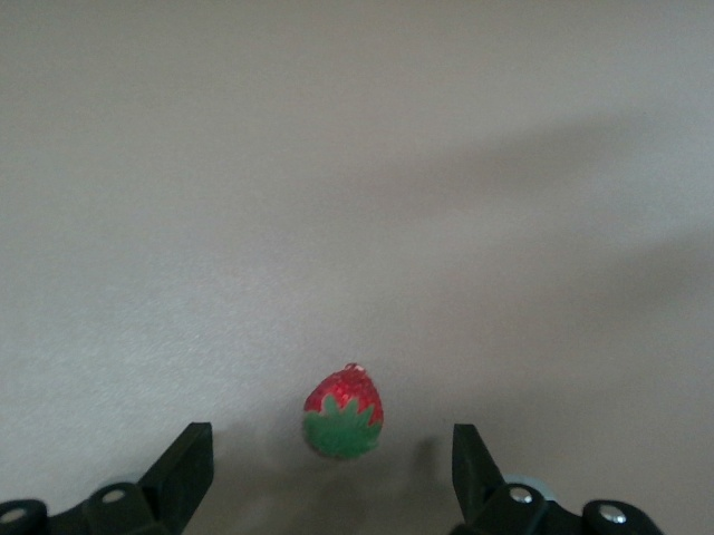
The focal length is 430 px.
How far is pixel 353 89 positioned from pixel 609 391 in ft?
0.663

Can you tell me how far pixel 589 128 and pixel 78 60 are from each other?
0.277m

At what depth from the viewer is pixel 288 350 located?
18.3 centimetres

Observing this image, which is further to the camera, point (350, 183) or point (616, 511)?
point (350, 183)

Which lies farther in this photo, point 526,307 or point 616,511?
point 526,307

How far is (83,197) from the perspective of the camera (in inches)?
7.21

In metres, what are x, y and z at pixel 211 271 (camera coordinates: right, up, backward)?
(-0.064, 0.000, -0.186)

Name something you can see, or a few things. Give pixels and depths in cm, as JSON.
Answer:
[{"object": "strawberry", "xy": [344, 412], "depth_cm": 16.1}]

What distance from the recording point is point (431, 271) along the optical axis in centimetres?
20.9

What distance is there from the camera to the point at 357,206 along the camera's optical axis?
0.210m

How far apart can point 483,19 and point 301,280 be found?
0.671ft

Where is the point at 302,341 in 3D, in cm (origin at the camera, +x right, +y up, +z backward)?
(-2.5, -3.0, -18.6)

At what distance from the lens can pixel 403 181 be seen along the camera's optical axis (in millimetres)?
220

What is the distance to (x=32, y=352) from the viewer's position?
16.2 centimetres

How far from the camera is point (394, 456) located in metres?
0.180

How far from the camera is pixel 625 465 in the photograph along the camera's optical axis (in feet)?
0.661

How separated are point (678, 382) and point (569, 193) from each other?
0.373 ft

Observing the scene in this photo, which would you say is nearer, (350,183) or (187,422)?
(187,422)
